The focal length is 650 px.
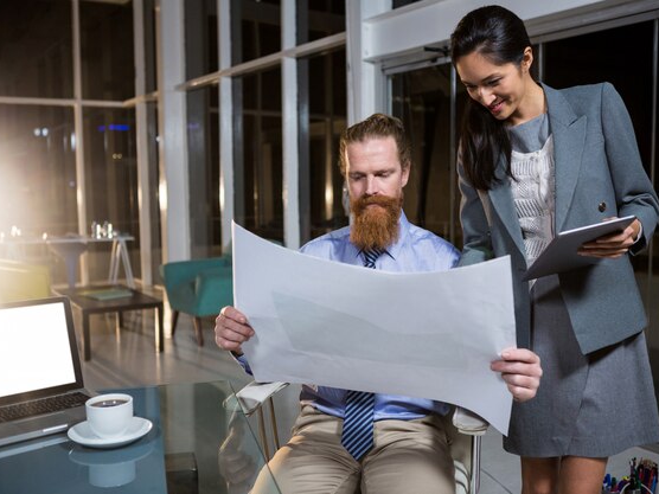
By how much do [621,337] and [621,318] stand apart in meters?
0.04

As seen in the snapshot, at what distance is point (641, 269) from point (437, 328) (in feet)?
26.6

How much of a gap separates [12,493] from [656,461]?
114 inches

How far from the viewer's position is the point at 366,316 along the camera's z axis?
1.25 metres

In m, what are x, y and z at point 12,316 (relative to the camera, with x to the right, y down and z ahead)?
(-0.81, 0.18, 1.64)

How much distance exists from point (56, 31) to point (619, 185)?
959cm

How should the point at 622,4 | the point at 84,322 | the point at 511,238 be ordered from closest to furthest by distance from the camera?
1. the point at 511,238
2. the point at 622,4
3. the point at 84,322

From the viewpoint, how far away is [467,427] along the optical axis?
146 cm

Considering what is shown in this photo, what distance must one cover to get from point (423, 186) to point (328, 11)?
1792 millimetres

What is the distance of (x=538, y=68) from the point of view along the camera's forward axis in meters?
3.69

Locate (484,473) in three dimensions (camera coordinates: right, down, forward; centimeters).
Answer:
(70, 103, 295)

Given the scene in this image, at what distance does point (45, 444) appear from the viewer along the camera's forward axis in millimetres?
1478

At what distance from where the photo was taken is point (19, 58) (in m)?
9.14

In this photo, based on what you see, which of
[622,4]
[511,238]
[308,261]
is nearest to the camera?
[308,261]

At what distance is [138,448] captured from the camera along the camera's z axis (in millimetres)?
1466

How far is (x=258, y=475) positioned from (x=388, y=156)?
902mm

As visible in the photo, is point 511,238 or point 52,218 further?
point 52,218

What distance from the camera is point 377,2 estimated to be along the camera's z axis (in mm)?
4547

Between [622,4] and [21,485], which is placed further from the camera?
[622,4]

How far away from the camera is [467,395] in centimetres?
131

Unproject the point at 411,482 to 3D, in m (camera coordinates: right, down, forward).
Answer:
(0.19, 0.54, 1.48)

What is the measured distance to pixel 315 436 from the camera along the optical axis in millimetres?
1685

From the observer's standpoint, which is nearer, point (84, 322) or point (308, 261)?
point (308, 261)
